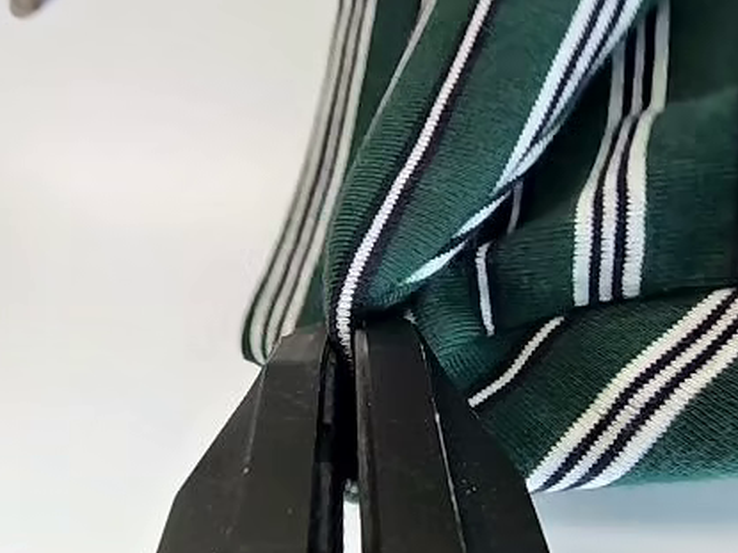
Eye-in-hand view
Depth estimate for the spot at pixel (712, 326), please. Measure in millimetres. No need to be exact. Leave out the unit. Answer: 100
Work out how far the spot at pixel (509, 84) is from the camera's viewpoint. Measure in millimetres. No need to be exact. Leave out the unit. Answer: 113
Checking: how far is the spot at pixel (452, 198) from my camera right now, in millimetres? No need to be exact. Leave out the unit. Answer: 106
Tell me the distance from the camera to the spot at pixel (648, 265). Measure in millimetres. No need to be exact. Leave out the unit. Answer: 111
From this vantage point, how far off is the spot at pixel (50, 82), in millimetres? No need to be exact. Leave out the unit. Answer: 275
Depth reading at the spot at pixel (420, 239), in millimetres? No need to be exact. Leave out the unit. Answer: 99
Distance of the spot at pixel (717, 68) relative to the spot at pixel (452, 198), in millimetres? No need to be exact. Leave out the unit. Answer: 65
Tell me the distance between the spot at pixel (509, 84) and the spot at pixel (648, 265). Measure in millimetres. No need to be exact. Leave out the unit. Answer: 45
